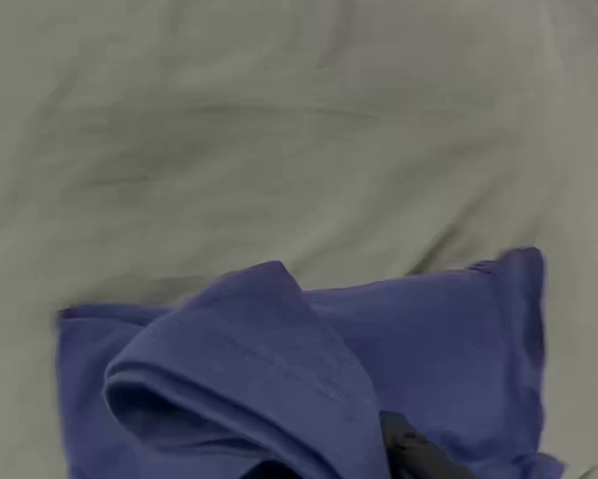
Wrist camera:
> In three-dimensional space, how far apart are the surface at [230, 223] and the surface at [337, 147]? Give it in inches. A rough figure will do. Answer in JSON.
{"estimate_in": 4}
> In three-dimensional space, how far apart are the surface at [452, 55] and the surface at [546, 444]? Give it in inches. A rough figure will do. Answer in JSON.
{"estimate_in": 17}
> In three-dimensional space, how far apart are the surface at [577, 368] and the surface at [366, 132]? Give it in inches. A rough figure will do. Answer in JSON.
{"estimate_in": 13}
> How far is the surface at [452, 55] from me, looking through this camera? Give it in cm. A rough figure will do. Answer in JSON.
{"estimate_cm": 36}
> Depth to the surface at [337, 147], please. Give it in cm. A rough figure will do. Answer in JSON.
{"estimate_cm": 28}
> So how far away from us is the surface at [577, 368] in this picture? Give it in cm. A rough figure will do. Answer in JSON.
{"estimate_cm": 29}
